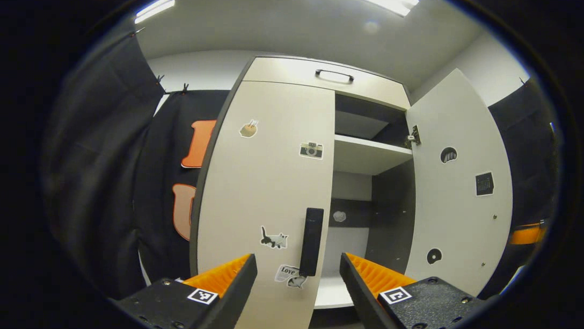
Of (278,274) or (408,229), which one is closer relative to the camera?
(278,274)

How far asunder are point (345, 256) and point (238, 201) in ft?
0.77

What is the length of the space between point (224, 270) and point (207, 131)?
2.839ft

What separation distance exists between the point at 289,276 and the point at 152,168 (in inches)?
34.58

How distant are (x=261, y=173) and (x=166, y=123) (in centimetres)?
87.4

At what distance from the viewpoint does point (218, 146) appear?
34.2 cm

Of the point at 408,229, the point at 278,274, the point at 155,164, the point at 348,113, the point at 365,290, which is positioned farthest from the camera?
the point at 155,164

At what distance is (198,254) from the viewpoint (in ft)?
0.89

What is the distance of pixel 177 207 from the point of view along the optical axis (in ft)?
2.30

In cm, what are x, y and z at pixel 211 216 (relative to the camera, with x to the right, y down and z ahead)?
(-15.9, 11.4, 29.8)

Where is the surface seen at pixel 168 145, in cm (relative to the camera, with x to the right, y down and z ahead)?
(-68.8, -12.4, 77.1)

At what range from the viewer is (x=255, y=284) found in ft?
0.86

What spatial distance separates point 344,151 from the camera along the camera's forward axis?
0.43 m

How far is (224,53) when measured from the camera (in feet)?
5.46

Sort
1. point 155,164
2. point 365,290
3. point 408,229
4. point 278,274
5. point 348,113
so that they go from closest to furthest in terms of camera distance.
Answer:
1. point 365,290
2. point 278,274
3. point 408,229
4. point 348,113
5. point 155,164

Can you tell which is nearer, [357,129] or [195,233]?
[195,233]

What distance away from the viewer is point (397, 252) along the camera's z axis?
379mm

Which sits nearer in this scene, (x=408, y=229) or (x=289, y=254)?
(x=289, y=254)

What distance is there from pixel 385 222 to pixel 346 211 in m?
0.16

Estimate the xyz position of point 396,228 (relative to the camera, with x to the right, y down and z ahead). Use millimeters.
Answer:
(322, 220, 423)

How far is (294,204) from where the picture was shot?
0.31 m

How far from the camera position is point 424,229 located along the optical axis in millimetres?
295

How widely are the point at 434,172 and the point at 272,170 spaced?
0.37m
